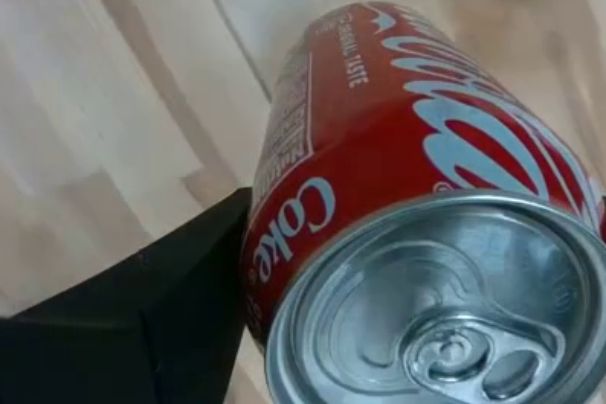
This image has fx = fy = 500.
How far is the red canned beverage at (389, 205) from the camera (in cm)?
8.2
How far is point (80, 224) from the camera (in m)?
0.245
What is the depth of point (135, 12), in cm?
21.3
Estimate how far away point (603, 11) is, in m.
0.215
